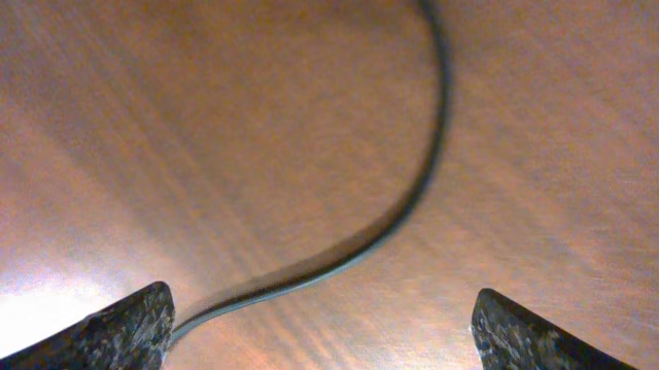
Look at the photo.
The distance from the camera to the spot at pixel (466, 95) comes out to 0.16 m.
The distance from the camera to the spot at pixel (434, 216) comes out to 0.17 m.
The distance from the camera to the spot at pixel (519, 264) comes out to 0.16 m.
The distance from the camera to the spot at pixel (404, 19) comes out to 0.16 m.
The distance from the camera to the spot at pixel (203, 281) comes out to 0.19 m.
The distance from the camera to the spot at pixel (345, 188) comes out to 0.17 m.
